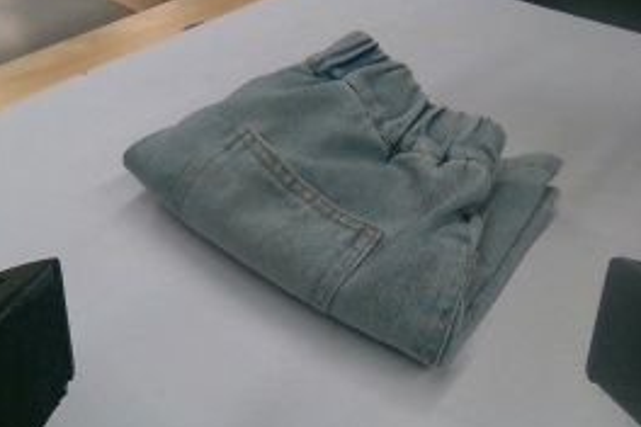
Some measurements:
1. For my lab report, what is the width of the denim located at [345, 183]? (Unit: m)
Roughly 0.179 m.
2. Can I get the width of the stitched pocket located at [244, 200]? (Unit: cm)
Roughly 4.8 cm.
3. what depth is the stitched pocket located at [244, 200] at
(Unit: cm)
Roughly 25.6 cm.
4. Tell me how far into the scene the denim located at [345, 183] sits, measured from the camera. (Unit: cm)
Roughly 26.4 cm.
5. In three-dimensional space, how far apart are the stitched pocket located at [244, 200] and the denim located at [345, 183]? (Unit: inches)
Roughly 2.1 in.
